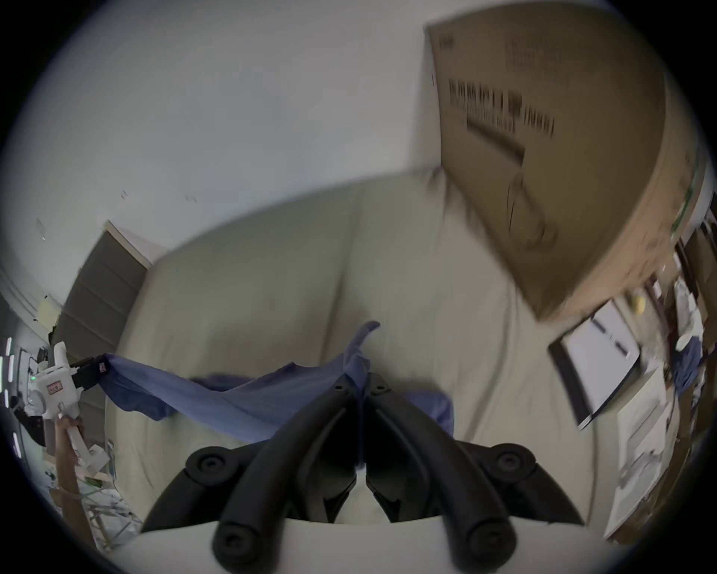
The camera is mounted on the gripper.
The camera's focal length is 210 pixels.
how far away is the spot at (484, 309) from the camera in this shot ~31.5 cm
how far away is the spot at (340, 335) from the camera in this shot ~34.5 cm
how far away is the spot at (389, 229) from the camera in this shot ~46.7 cm
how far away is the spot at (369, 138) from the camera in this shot ~54.6 cm
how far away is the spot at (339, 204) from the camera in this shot ~56.9 cm
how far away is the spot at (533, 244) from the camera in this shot ~27.0 cm
